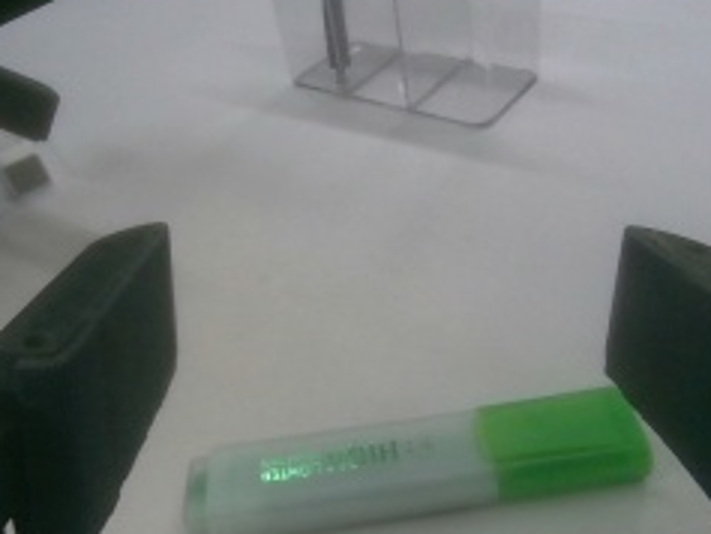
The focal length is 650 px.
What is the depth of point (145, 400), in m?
0.083
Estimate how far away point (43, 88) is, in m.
0.282
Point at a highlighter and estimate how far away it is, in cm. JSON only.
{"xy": [556, 445], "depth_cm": 16.4}
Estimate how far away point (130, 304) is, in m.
0.079
